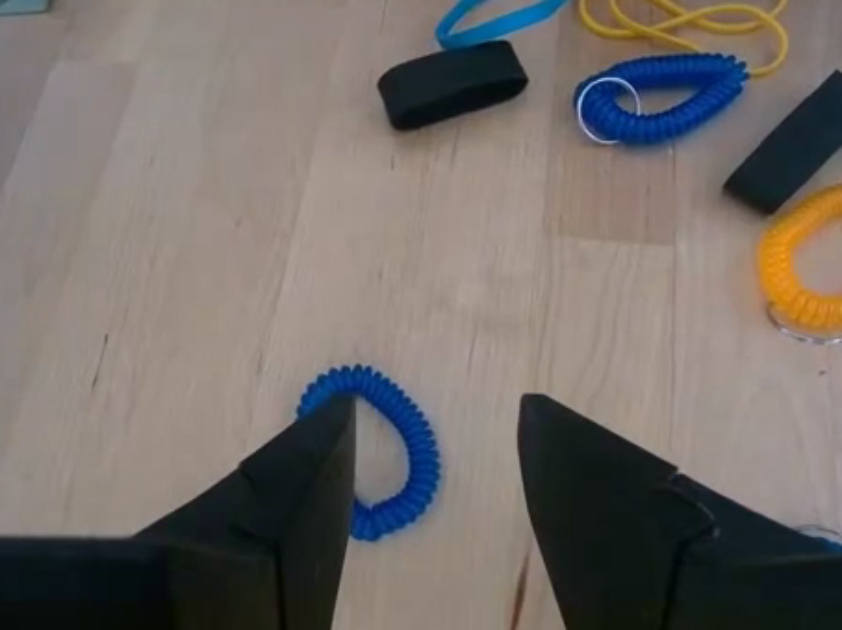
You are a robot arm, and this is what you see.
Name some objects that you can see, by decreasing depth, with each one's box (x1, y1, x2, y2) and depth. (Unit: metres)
black fabric strap: [378, 41, 529, 130]; 0.231 m
blue spiral wristband: [573, 54, 749, 145]; 0.223 m
blue spiral wristband: [297, 365, 440, 541]; 0.192 m

